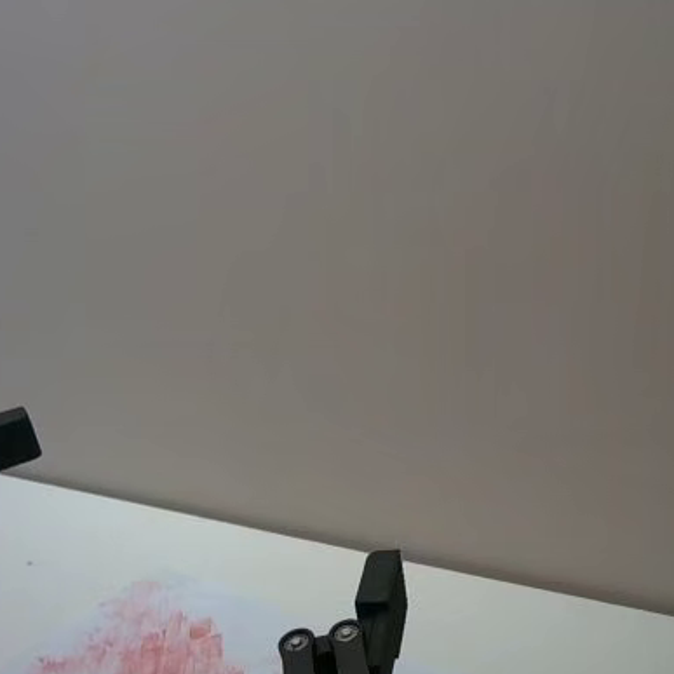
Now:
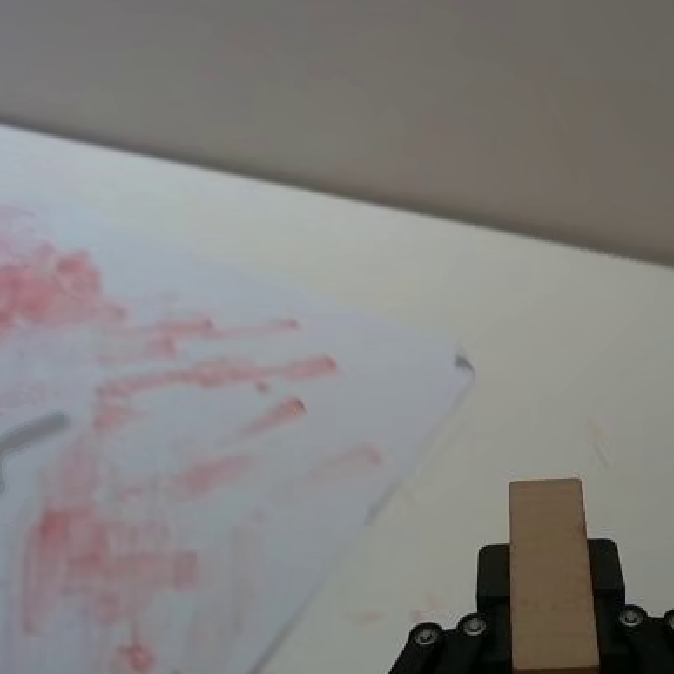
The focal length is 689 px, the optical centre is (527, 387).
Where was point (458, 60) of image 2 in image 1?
[503, 471]
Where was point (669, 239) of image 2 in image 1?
[670, 594]
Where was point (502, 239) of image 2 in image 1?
[537, 596]
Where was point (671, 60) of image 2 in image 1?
[657, 475]
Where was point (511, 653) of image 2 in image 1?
out of view
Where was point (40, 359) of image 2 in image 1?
out of view
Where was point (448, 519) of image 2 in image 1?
out of view
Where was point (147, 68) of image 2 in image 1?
[267, 468]
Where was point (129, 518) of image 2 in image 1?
out of view
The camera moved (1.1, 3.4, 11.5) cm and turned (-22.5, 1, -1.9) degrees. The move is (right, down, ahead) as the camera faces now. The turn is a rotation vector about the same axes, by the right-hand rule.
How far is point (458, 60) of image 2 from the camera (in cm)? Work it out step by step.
Match in image 1: (503, 471)
Lens distortion: small
Corrected for the turn = (503, 471) rotated by (22.5, -1, 1.9) degrees = (492, 194)
Parallax in y = 194 - 60 = 134 px
Pixels from centre = 194 - 387 = -193 px
Depth = (focal length * move down - pixels from centre * move ahead) / parallax = (689 * 3.4 - (-193) * 11.5) / 134 = (2342.6 - (-2219.5)) / 134 = 4562.1 / 134 = 34.0 cm
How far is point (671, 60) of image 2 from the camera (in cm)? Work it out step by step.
Match in image 1: (657, 475)
Lens distortion: small
Corrected for the turn = (657, 475) rotated by (22.5, -1, 1.9) degrees = (649, 204)
Parallax in y = 204 - 60 = 144 px
Pixels from centre = 204 - 387 = -183 px
Depth = (focal length * move down - pixels from centre * move ahead) / parallax = (689 * 3.4 - (-183) * 11.5) / 144 = (2342.6 - (-2104.5)) / 144 = 4447.1 / 144 = 30.9 cm
